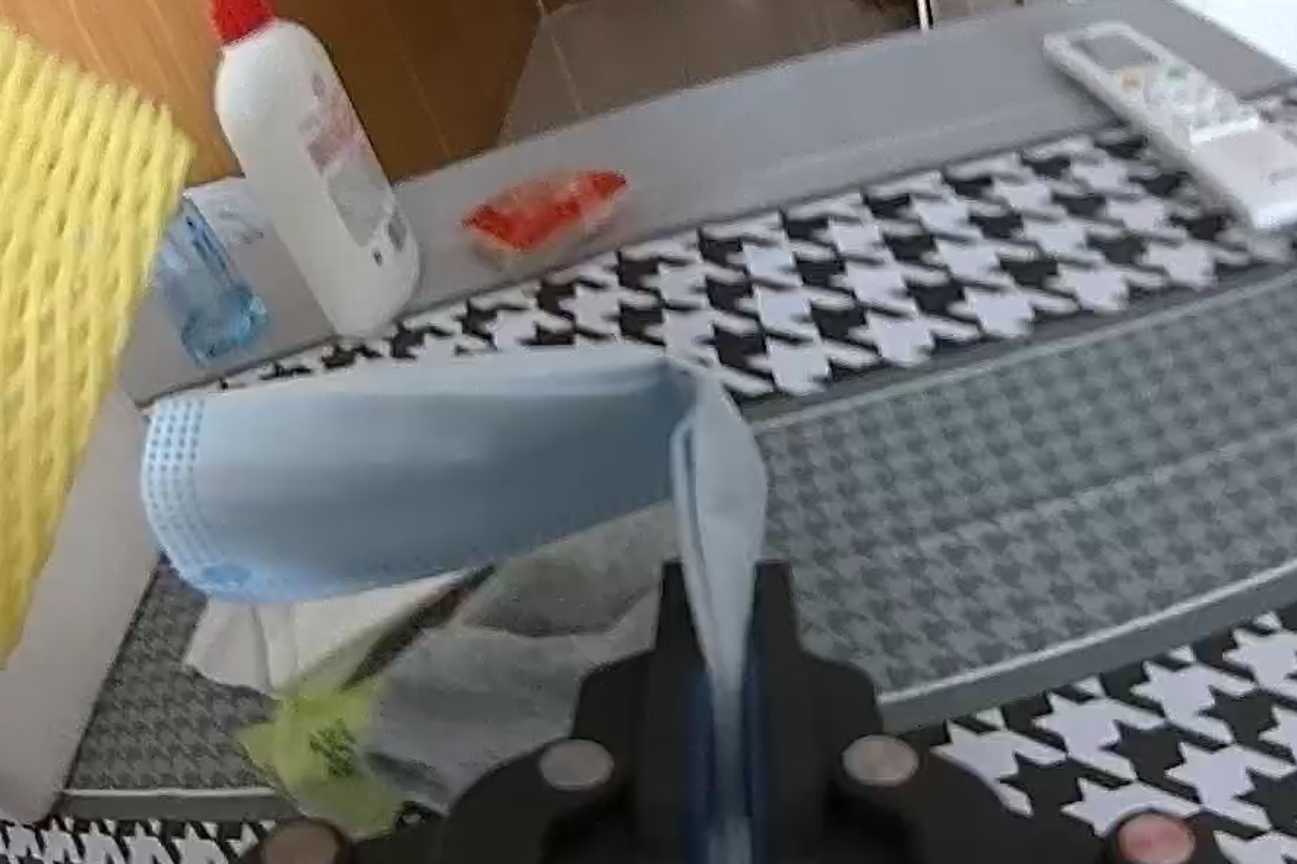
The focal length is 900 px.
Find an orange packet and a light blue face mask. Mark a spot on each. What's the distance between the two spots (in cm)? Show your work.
Orange packet: pixel (546, 212), depth ≈ 38.8 cm
Light blue face mask: pixel (427, 481), depth ≈ 11.2 cm
Offset across the image ≈ 8.9 cm
Depth offset = 38.8 − 11.2 = 27.6 cm
Straight-line distance = √(offset across the image² + depth offset²) = √(8.9² + 27.6²) = 29.0 cm
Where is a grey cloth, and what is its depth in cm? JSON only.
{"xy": [500, 665], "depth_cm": 17.8}
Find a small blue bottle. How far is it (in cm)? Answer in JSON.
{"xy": [208, 279], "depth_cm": 40.8}
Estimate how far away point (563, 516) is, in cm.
11.7
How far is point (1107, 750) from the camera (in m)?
0.171
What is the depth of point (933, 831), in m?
0.068
